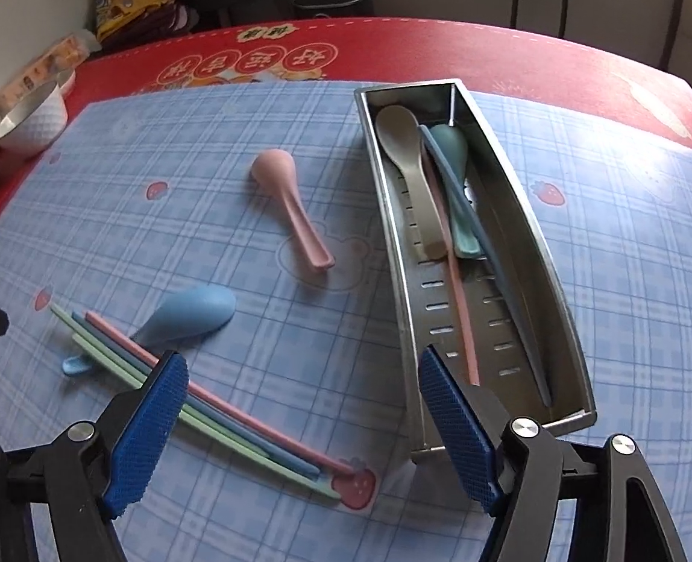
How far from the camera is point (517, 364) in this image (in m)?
0.203

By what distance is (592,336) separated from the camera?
20.3 cm

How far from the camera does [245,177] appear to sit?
0.308 metres

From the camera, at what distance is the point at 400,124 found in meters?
0.290

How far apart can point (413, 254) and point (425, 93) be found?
0.152m

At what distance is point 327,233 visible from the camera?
0.876 ft

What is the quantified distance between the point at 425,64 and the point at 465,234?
25.6cm

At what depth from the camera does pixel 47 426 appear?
0.207m

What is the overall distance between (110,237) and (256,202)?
149mm

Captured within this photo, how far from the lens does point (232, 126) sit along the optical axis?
35.2 cm

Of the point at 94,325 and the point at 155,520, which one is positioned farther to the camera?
the point at 94,325

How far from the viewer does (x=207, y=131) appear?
1.167ft

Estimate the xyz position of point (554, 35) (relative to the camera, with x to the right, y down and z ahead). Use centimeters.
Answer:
(69.0, -74.5, 84.6)

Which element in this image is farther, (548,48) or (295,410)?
(548,48)

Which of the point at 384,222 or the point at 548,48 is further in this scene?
the point at 548,48

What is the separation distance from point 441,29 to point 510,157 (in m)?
0.277

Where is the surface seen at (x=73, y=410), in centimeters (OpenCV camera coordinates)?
(-20.1, 10.2, 21.4)

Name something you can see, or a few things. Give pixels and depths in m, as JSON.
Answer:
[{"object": "metal tray", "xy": [518, 200], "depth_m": 0.213}]
